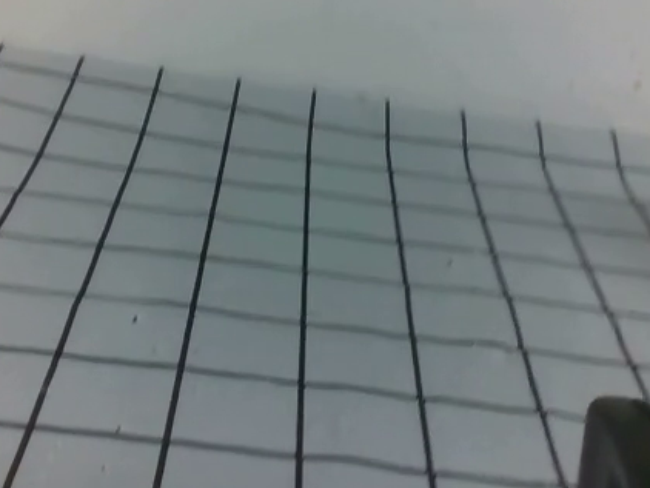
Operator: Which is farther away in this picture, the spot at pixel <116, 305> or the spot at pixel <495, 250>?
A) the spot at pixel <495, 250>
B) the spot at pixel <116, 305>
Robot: A)
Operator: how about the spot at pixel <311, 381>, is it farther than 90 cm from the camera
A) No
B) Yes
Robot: A)
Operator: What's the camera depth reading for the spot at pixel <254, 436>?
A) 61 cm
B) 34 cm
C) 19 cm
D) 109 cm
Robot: B)
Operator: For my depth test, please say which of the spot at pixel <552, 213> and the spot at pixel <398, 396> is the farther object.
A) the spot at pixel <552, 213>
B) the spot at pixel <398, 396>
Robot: A)
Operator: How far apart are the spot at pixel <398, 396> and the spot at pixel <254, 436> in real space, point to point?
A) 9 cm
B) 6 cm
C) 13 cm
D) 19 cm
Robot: B)
